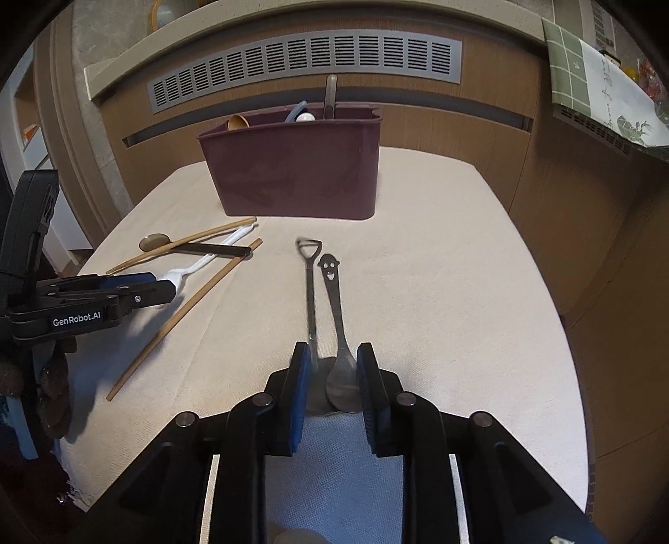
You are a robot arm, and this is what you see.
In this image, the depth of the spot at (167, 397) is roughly 14 centimetres.
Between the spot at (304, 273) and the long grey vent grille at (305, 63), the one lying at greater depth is the long grey vent grille at (305, 63).
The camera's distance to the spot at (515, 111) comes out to 28 centimetres.
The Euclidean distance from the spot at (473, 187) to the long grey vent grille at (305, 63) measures 33 centimetres.
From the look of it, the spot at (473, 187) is 31 centimetres from the camera.
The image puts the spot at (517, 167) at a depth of 35 centimetres.
